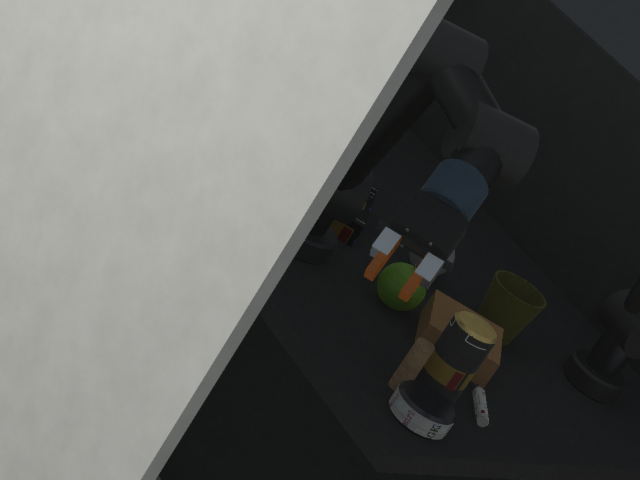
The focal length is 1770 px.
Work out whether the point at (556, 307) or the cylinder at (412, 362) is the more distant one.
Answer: point at (556, 307)
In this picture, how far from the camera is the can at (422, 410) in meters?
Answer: 2.23
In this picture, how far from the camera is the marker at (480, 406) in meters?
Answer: 2.38
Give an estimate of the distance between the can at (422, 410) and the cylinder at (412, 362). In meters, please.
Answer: 0.09
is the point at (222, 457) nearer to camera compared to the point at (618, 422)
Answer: No
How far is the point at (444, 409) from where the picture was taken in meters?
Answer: 2.27
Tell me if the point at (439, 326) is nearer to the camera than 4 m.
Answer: Yes
